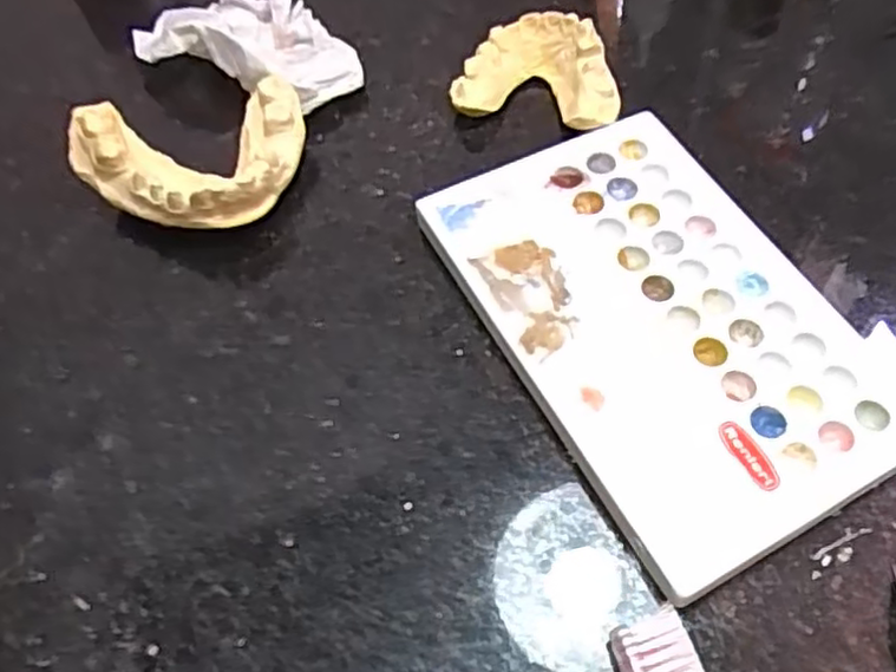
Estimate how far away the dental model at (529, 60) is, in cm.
29.6
